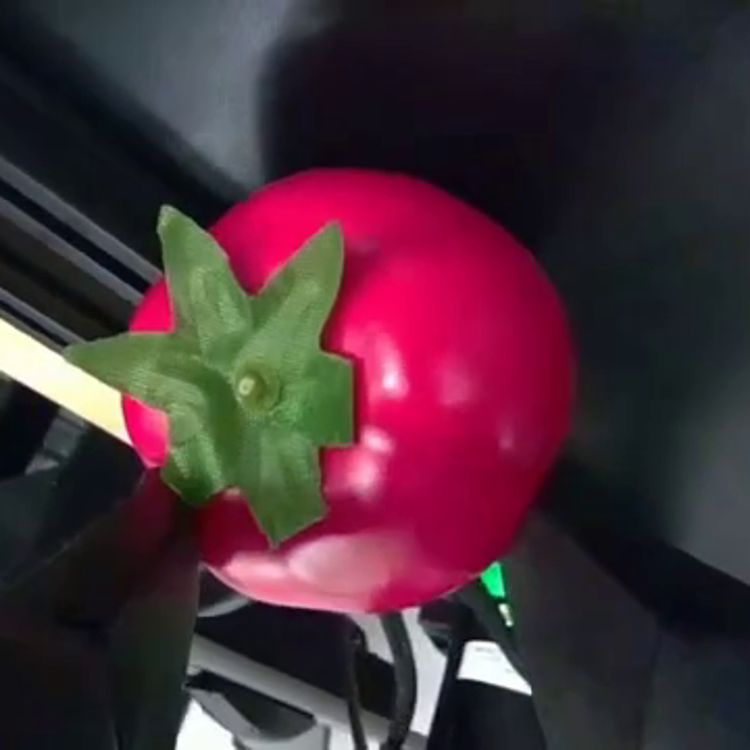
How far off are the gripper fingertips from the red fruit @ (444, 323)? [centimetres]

4.0

